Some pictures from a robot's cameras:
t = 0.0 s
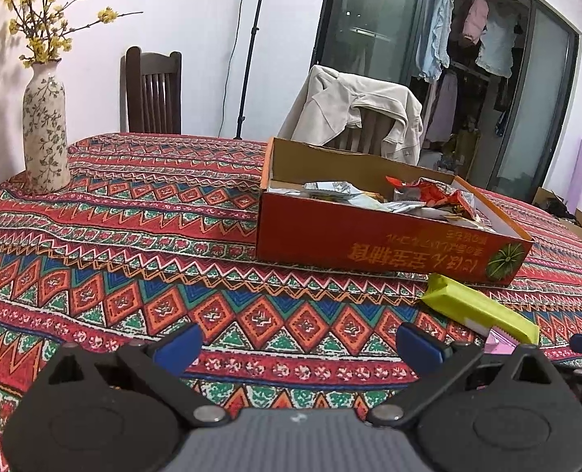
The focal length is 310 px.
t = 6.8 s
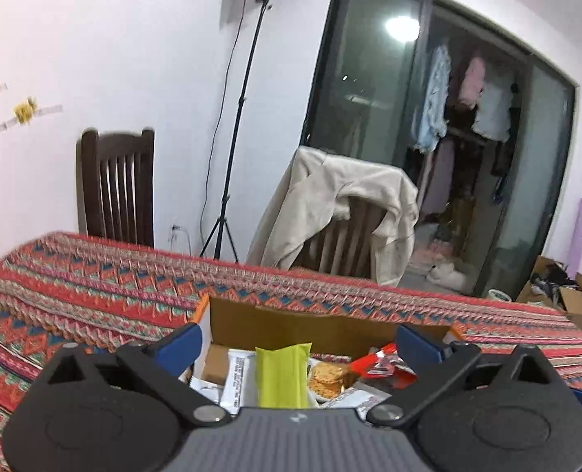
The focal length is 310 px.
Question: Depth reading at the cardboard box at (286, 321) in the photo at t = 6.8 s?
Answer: The cardboard box at (286, 321) in the photo at t = 6.8 s appears at a camera distance of 35.0 cm.

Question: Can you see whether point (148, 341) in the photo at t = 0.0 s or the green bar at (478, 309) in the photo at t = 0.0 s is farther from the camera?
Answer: Of point (148, 341) in the photo at t = 0.0 s and the green bar at (478, 309) in the photo at t = 0.0 s, the one with the larger depth is the green bar at (478, 309) in the photo at t = 0.0 s.

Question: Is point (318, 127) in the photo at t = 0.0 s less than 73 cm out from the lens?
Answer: nope

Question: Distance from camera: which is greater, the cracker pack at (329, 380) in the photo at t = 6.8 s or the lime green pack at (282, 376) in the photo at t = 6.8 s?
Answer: Between the cracker pack at (329, 380) in the photo at t = 6.8 s and the lime green pack at (282, 376) in the photo at t = 6.8 s, the one lying at greater depth is the cracker pack.

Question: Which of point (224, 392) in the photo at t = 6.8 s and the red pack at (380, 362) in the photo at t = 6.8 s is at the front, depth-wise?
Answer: Point (224, 392) in the photo at t = 6.8 s and the red pack at (380, 362) in the photo at t = 6.8 s differ in depth, and the closer of them is point (224, 392) in the photo at t = 6.8 s.

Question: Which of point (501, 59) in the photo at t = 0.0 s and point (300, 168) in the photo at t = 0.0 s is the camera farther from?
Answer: Of point (501, 59) in the photo at t = 0.0 s and point (300, 168) in the photo at t = 0.0 s, the more remote from the camera is point (501, 59) in the photo at t = 0.0 s.

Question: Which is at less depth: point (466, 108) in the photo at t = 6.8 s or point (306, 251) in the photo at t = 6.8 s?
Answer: Of point (466, 108) in the photo at t = 6.8 s and point (306, 251) in the photo at t = 6.8 s, nearest the camera position is point (306, 251) in the photo at t = 6.8 s.

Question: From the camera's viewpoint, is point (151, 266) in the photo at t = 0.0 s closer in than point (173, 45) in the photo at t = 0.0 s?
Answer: yep

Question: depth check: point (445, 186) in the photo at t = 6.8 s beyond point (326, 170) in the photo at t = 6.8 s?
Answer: yep

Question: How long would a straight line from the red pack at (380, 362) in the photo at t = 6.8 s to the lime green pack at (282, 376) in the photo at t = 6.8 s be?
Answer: Taking depth into account, the red pack at (380, 362) in the photo at t = 6.8 s and the lime green pack at (282, 376) in the photo at t = 6.8 s are 12.3 cm apart.

